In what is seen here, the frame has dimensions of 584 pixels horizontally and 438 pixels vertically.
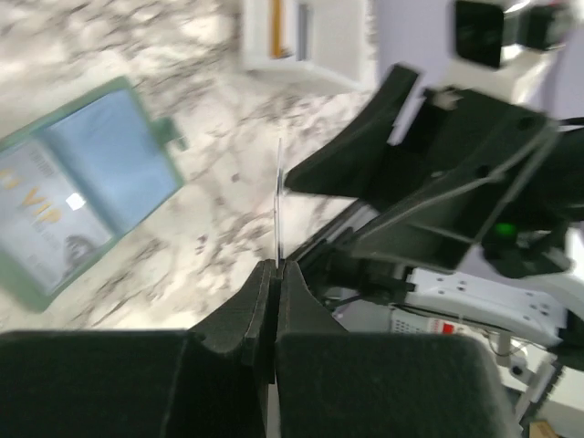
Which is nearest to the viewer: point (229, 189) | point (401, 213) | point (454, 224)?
point (401, 213)

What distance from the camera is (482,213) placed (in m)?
0.202

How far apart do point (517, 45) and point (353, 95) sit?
0.445m

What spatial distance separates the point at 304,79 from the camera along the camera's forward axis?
0.410 metres

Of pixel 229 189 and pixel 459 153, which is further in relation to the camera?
pixel 229 189

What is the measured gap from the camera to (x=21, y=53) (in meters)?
0.223

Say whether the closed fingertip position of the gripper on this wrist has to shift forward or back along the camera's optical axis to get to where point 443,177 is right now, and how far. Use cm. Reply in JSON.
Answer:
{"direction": "forward", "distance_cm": 3.9}

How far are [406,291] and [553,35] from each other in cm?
36.8

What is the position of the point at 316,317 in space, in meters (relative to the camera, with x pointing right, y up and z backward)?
(0.005, -0.023, -0.086)

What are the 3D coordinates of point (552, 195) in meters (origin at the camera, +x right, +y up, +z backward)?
(0.184, 0.020, -0.253)

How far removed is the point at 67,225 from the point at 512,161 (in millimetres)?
283

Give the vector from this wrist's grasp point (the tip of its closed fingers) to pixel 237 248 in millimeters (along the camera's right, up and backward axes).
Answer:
(-61, -11, -273)

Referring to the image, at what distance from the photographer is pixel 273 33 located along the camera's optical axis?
0.354 metres

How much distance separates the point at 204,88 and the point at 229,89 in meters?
0.036

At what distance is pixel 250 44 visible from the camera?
351mm

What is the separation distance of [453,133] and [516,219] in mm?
120

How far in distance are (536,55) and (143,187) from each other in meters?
0.291

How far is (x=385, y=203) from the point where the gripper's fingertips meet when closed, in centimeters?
13.7

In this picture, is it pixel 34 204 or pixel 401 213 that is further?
pixel 34 204

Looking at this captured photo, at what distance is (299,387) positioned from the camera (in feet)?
0.100

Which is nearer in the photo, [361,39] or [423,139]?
[423,139]

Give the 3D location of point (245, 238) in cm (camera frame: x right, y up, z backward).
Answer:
(-5.9, -1.8, -43.2)

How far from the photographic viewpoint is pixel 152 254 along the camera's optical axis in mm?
324

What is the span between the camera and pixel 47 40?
234mm

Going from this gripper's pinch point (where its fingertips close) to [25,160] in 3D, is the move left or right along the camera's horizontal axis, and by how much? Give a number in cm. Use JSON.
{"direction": "left", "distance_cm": 16.4}

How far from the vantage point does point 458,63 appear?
0.243 m

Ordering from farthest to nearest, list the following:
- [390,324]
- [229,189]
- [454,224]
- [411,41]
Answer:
[390,324], [411,41], [229,189], [454,224]
